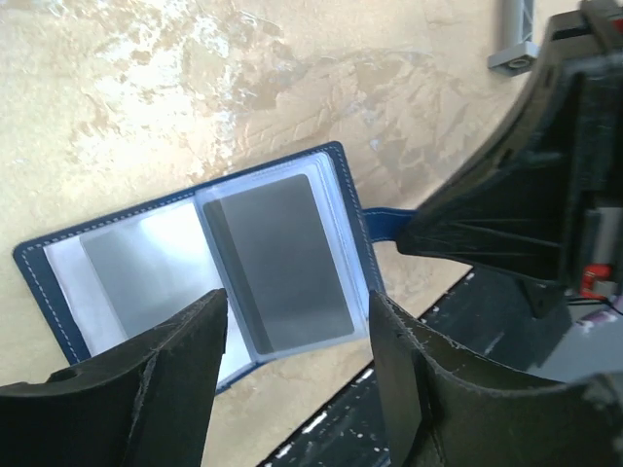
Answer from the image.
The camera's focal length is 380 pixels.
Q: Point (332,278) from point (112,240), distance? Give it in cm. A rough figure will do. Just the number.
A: 10
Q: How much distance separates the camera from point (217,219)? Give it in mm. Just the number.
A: 179
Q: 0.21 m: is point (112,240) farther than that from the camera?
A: No.
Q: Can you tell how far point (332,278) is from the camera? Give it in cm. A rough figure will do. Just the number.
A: 19
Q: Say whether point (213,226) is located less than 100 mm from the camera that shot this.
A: No.
